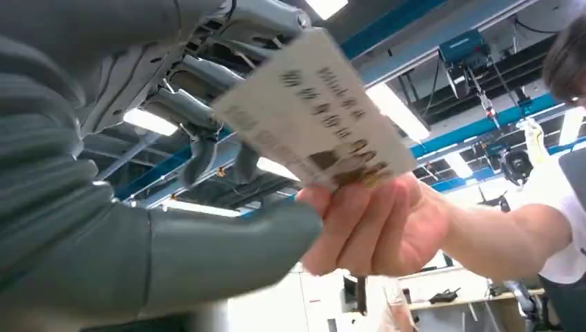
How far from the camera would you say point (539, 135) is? 155.4 cm from the camera.
